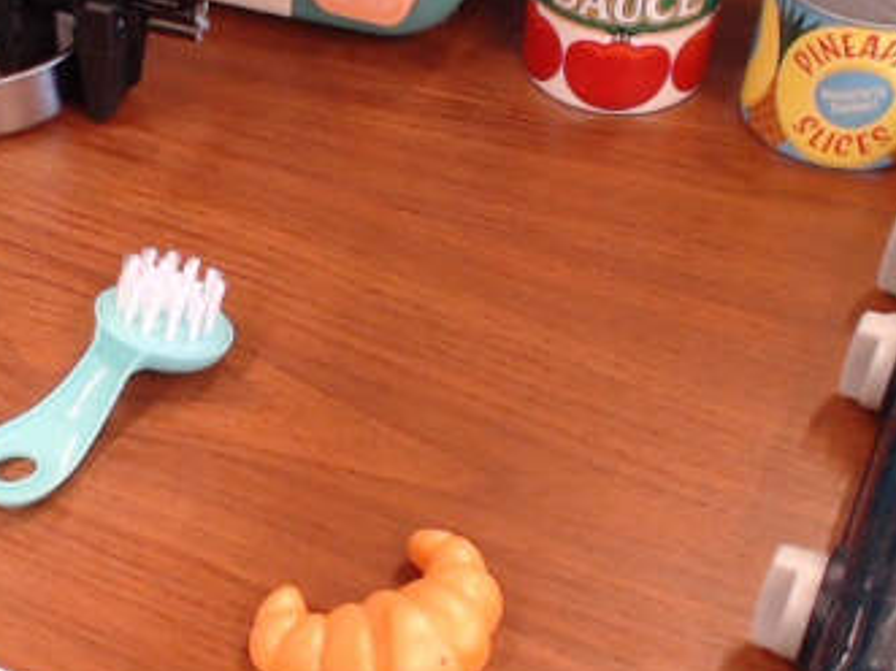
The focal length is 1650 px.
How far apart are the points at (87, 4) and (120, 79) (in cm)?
2.8
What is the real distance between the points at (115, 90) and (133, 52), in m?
0.022
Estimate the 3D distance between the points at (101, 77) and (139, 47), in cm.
2.4
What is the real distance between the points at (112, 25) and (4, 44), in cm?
4.5
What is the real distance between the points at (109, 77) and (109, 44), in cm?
1.3
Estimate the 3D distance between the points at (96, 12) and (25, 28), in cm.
4.5
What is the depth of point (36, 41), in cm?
56.9
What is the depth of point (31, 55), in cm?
56.8
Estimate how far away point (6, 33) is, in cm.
54.8
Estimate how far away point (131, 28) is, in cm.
53.5
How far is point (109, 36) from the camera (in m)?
0.529
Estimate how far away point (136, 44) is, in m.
0.558
